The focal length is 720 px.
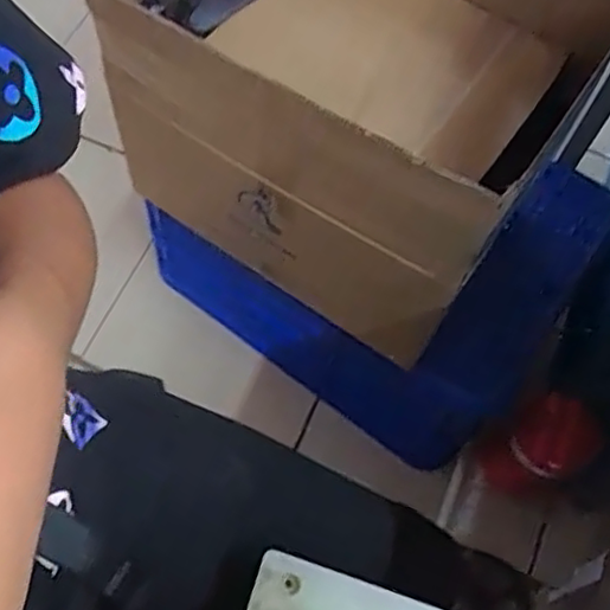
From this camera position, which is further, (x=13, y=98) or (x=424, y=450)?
(x=424, y=450)

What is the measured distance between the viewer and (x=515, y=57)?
0.826 meters

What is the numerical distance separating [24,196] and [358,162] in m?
0.365

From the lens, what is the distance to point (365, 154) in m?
0.610

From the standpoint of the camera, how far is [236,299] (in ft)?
3.669

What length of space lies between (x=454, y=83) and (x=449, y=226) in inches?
12.36

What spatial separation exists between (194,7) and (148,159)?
219 millimetres

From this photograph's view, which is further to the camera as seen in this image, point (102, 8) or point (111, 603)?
point (102, 8)

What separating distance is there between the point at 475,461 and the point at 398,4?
2.128 ft

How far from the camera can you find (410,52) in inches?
34.61

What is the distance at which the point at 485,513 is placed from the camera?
3.637 ft

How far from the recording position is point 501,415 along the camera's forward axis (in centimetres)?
105.2

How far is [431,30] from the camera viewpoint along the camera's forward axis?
2.739 ft

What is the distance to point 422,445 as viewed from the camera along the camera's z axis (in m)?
1.133

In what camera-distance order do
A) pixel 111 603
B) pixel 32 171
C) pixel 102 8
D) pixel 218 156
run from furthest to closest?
1. pixel 218 156
2. pixel 102 8
3. pixel 111 603
4. pixel 32 171

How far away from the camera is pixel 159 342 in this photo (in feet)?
4.069

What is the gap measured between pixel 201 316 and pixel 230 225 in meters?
0.381

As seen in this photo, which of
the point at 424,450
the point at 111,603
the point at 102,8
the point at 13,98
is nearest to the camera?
the point at 13,98

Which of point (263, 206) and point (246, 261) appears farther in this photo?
point (246, 261)

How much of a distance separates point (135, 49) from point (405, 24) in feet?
1.091

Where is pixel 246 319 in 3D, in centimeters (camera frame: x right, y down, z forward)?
(-9.4, 2.2, 115.9)

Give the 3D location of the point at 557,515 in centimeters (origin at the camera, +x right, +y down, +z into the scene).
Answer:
(35.0, 29.3, 105.8)

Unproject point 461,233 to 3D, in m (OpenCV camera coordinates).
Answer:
(0.133, -0.062, 0.630)
